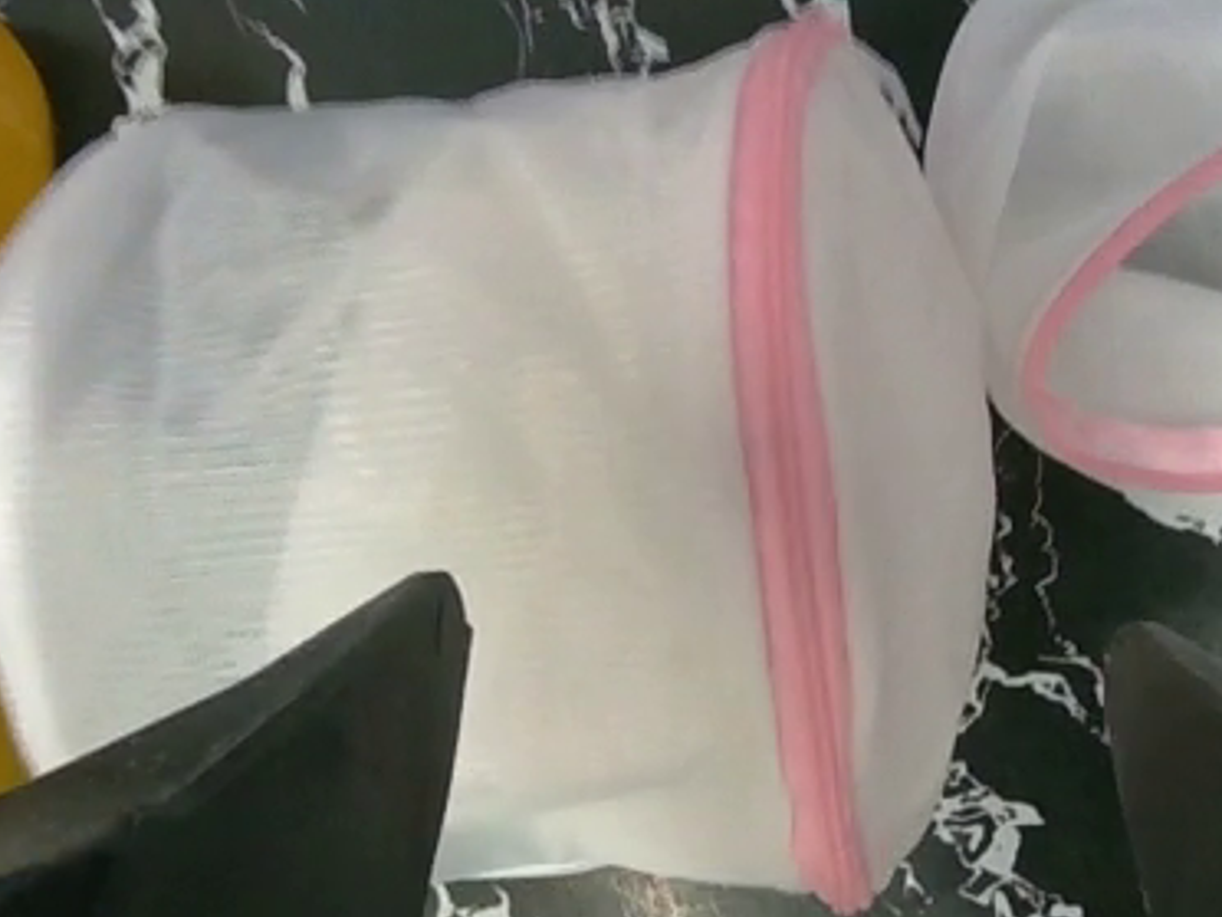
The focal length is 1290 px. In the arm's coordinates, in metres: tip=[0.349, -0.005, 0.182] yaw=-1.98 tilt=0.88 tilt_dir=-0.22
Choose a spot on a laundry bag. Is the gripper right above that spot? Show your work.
Laundry bag: pixel (619, 353)
Spot straight below the gripper: (854, 603)
Gap right in the picture ≈ -0.035 m
Gap up in the picture ≈ 0.039 m
Picture right, in the arm's axes = (cos(yaw), sin(yaw)) = (cos(-1.98), sin(-1.98)) = (-0.398, -0.917)
Picture up, in the arm's axes = (-sin(yaw), cos(yaw)) = (0.917, -0.398)
Move = gap right × picture right + gap up × picture up = -0.035 × (-0.398, -0.917) + 0.039 × (0.917, -0.398) = (0.050, 0.017) m
New position = tip + move = (0.349, -0.005) + (0.050, 0.017) = (0.399, 0.012) m
Length of the move = √(0.050² + 0.017²) = 0.053 m
Lined up (within 0.02 m)? 0.053 ≥ 0.02, so no
